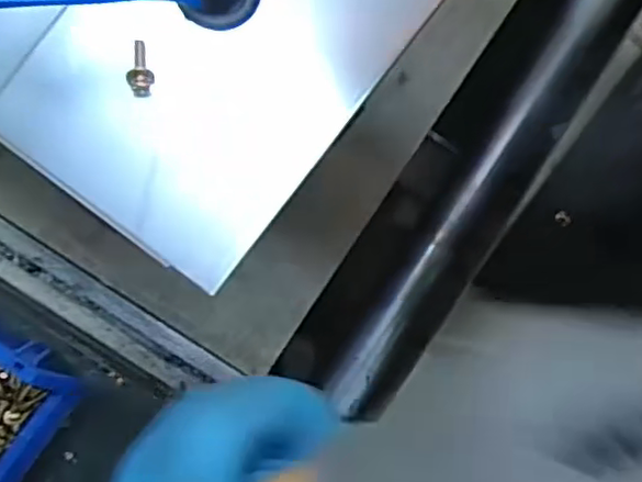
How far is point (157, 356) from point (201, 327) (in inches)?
1.71

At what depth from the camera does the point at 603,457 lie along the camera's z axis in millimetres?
186

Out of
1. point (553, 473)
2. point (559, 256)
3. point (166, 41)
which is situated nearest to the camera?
point (553, 473)

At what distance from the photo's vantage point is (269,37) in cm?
31.9

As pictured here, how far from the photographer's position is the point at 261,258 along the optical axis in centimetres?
56.3

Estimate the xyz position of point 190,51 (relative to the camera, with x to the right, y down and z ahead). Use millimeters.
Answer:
(-57, -83, 292)

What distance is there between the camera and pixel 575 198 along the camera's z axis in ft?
1.648

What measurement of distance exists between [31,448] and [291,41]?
1.192ft

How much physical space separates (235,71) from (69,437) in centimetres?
36.0

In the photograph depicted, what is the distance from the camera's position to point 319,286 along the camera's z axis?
584 mm

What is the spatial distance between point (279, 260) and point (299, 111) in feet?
0.817

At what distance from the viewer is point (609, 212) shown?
0.462 metres

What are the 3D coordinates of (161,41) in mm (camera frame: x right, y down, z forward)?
(-67, -84, 281)

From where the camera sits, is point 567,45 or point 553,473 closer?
point 553,473

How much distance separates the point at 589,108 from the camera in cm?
60.1

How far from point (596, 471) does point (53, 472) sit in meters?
0.468

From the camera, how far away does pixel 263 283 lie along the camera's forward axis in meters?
0.566

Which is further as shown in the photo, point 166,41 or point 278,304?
point 278,304

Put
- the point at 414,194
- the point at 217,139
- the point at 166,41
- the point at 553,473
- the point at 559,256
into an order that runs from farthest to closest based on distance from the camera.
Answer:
the point at 414,194 > the point at 559,256 > the point at 217,139 > the point at 166,41 > the point at 553,473

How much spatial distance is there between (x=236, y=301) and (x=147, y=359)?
0.291ft

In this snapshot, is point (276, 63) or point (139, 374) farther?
point (139, 374)

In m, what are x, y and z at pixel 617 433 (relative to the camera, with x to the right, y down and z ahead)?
(0.079, 0.051, 0.186)

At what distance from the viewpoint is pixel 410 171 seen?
0.810m
